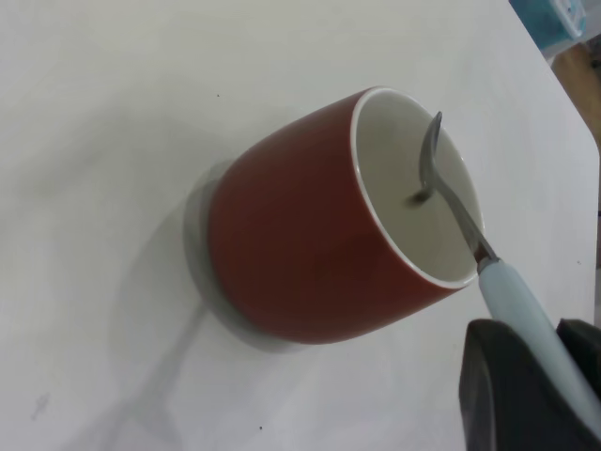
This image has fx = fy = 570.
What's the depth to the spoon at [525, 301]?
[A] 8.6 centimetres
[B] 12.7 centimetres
B
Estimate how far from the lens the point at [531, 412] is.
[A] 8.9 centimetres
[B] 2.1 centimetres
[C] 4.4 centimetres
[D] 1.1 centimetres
A
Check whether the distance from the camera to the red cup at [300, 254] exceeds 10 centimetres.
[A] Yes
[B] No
A
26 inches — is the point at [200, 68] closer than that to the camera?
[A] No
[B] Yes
B
